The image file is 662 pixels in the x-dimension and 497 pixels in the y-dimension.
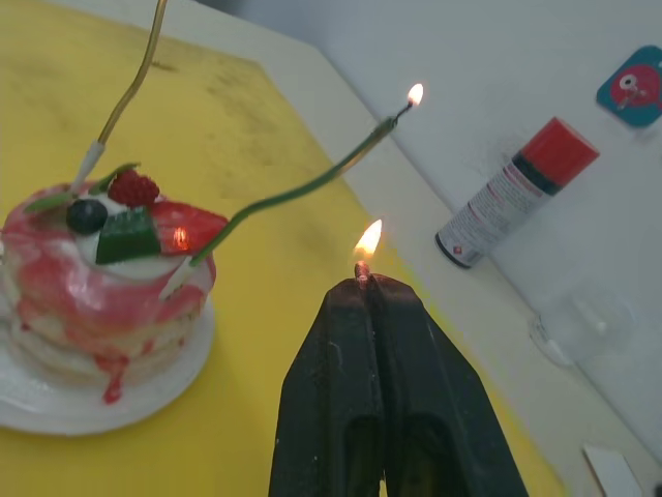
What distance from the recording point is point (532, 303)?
529mm

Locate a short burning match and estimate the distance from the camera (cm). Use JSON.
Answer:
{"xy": [362, 271], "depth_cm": 10.1}

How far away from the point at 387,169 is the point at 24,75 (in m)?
0.423

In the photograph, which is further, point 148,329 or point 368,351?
point 148,329

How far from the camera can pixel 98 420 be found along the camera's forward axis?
0.546ft

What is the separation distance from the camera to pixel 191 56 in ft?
1.527

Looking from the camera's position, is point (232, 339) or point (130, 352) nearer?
point (130, 352)

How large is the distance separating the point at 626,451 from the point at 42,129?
0.608 m

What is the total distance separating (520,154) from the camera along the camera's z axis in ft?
1.447

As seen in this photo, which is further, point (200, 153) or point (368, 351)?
point (200, 153)

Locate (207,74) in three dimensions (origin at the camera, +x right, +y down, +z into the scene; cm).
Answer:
(-14.3, -19.4, 45.8)

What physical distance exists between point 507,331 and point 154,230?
1.356ft

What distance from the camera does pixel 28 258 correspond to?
145 mm

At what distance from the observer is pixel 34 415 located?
0.513 feet

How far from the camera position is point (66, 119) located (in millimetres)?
292

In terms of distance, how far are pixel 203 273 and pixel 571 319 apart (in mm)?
437

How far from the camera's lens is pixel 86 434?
163mm

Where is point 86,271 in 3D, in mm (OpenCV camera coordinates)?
(-90, 10, 145)
